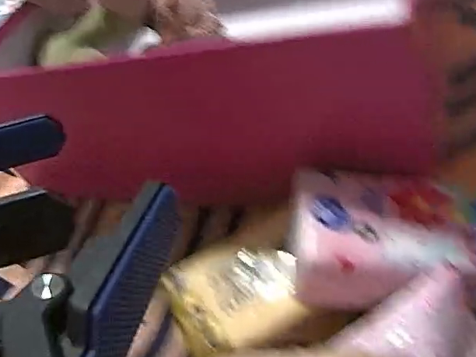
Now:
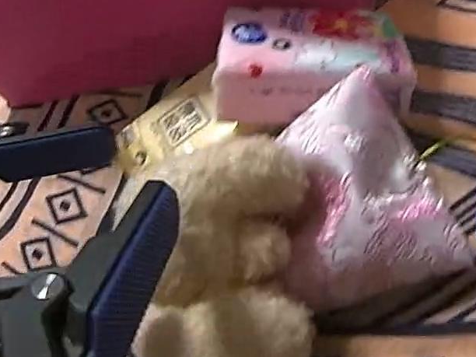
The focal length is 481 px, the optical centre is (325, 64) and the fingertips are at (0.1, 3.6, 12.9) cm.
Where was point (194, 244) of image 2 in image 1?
out of view
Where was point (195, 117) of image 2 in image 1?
[259, 277]
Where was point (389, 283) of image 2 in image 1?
out of view
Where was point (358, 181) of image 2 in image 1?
out of view
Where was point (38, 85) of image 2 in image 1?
[65, 181]
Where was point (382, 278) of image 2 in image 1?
out of view
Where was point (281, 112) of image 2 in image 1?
[358, 295]
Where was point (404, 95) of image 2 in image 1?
out of view
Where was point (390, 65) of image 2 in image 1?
out of view
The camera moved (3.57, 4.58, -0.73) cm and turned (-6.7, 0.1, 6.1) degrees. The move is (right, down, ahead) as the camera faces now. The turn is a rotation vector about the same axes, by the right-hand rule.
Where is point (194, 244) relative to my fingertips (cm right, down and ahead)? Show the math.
Same point in image 1: out of view, so can't triangulate
Depth ≈ 12.2 cm
Right of the camera ≈ -3.6 cm
Down from the camera ≈ 4.9 cm
From the fingertips = (right, down, depth) - fingertips = (-3.6, 4.9, 12.2) - (0.1, 3.6, 12.9) = (-3.7, 1.3, -0.7) cm
Between the fingers? maybe
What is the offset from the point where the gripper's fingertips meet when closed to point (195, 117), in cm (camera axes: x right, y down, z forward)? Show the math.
Same point in image 1: (259, 277)
Lens distortion: too large to triangulate
Depth ≈ 19.9 cm
Right of the camera = (x - centre x) · depth / focal length = (195 - 325) · 19.9 / 481 = -5.4 cm
Down from the camera = (y - centre y) · depth / focal length = (117 - 64) · 19.9 / 481 = 2.2 cm
From the fingertips = (right, down, depth) - fingertips = (-5.4, 2.2, 19.9) - (0.1, 3.6, 12.9) = (-5.5, -1.4, 7.0) cm
Between the fingers? no
